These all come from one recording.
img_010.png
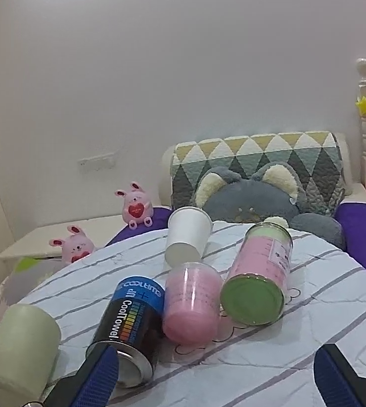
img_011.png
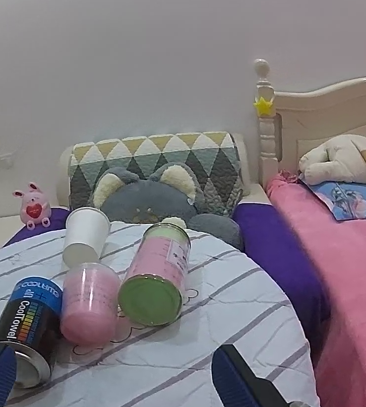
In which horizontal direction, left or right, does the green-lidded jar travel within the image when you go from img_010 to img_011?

left

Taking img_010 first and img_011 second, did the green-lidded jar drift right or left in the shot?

left

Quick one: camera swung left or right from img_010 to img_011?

right

